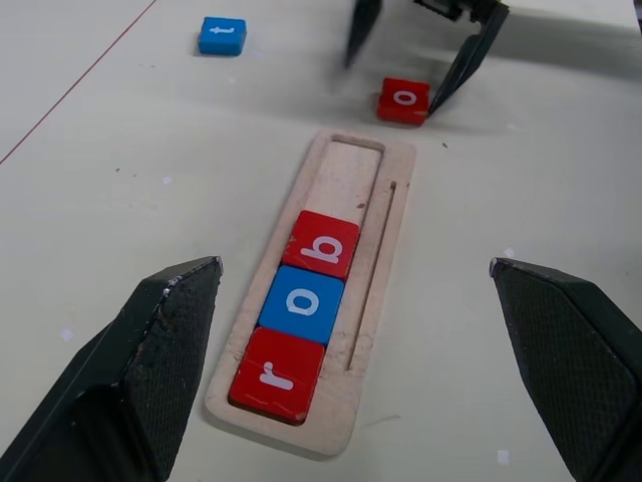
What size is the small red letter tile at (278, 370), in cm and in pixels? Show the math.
Physical size ~ 3.2 cm
Opposite edges: (264, 414), (290, 336)
Apparent size = sqrt((290 - 264)**2 + (414 - 336)**2) = 82 px
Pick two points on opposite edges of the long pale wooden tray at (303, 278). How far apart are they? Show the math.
Physical size ~ 6.0 cm
Opposite edges: (260, 264), (381, 305)
Apparent size = sqrt((381 - 260)**2 + (305 - 264)**2) = 128 px
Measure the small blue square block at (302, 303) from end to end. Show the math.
Physical size ~ 3.2 cm
Opposite edges: (268, 293), (336, 313)
Apparent size = sqrt((336 - 268)**2 + (313 - 293)**2) = 71 px
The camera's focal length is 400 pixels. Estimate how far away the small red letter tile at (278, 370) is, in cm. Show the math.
Depth = focal length * physical size / apparent size = 400 * 3.2 / 82 = 15.6 cm
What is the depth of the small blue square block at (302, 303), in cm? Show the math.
Depth = focal length * physical size / apparent size = 400 * 3.2 / 71 = 18.0 cm
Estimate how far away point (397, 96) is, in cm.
24.6
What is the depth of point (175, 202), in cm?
21.1
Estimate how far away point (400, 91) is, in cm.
24.8
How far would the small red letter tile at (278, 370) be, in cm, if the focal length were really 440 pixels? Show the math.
Depth = focal length * physical size / apparent size = 440 * 3.2 / 82 = 17.2 cm
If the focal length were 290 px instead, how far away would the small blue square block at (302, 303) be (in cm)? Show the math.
Depth = focal length * physical size / apparent size = 290 * 3.2 / 71 = 13.1 cm
